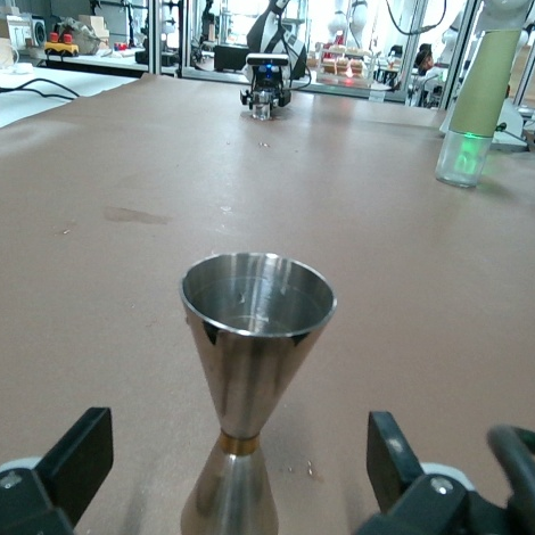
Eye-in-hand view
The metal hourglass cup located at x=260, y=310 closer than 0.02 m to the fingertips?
no
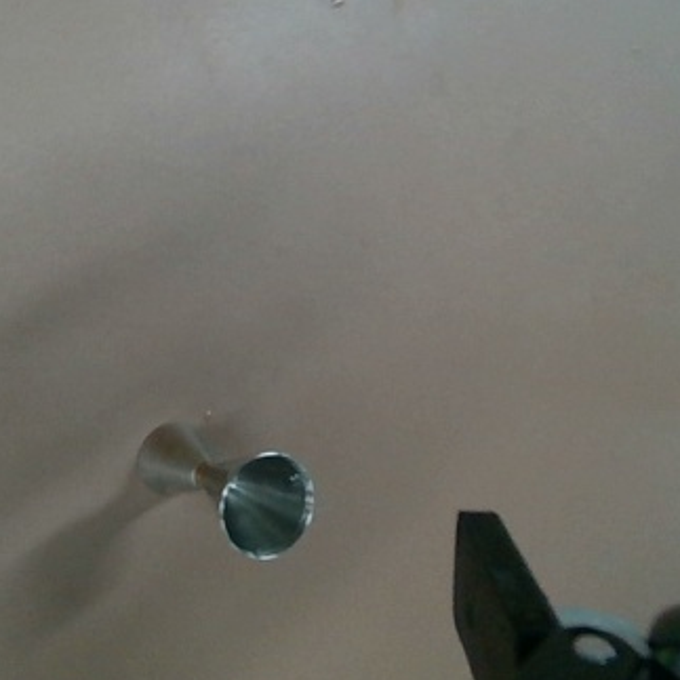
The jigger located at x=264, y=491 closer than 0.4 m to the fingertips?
yes
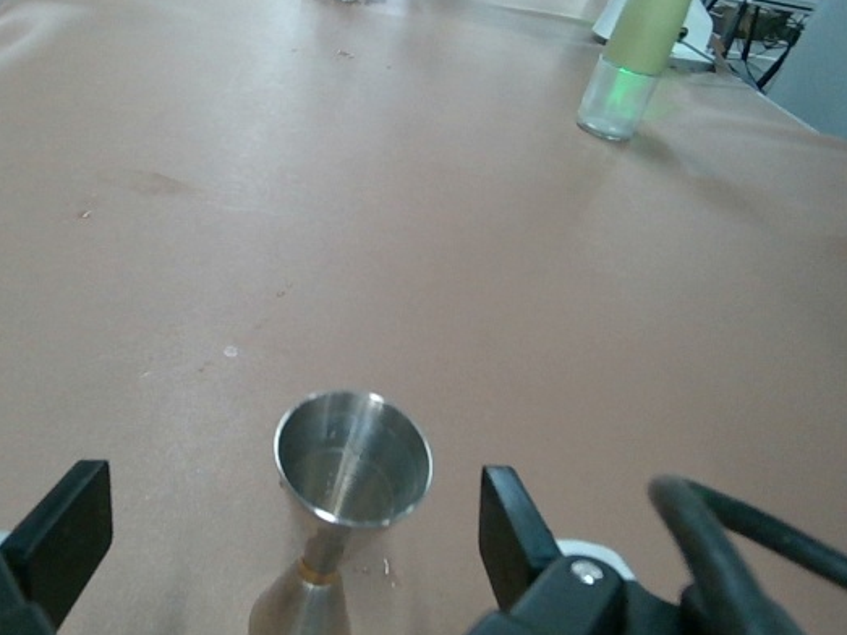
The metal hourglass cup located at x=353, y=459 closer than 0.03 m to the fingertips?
no
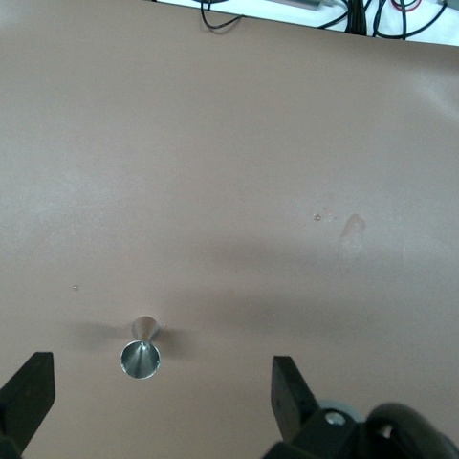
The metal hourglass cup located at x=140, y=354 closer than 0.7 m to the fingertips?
yes
